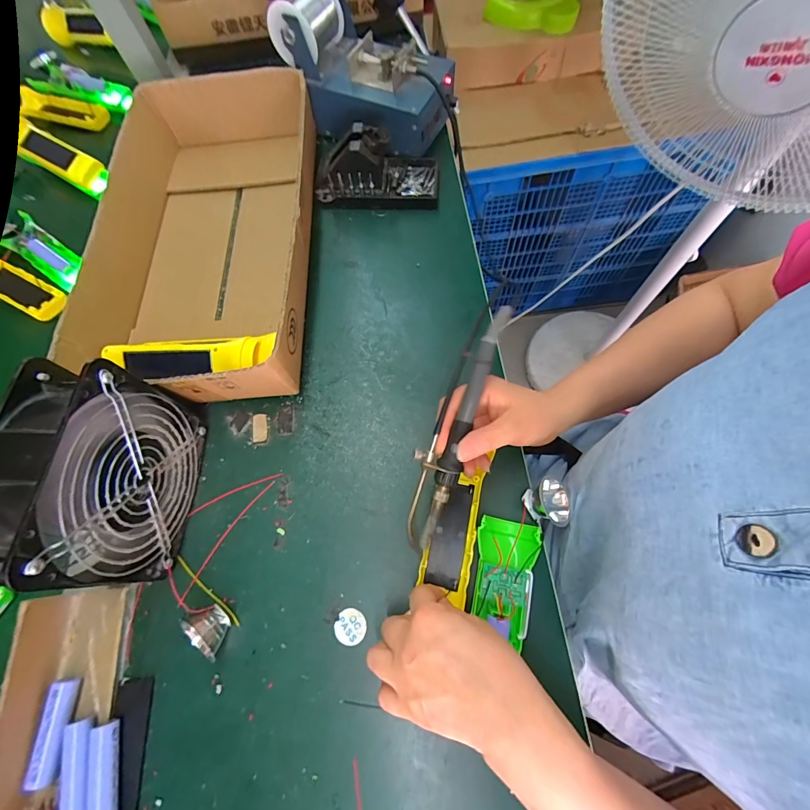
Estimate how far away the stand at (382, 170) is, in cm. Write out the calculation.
Edge pixels: (316, 174), (439, 174)
Actual span across the view ≈ 15.5 cm
Apparent span = 439 - 316 = 123 px
Focal length ≈ 370 px
Distance from the camera = focal length * actual span / apparent span = 370 * 15.5 / 123 = 46.6 cm
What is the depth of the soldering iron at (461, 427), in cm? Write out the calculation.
Edge pixels: (501, 306), (421, 552)
Actual span across the view ≈ 20.8 cm
Apparent span = sqrt((501 - 421)^2 + (552 - 306)^2) = 259 px
Distance from the camera = focal length * actual span / apparent span = 370 * 20.8 / 259 = 29.7 cm
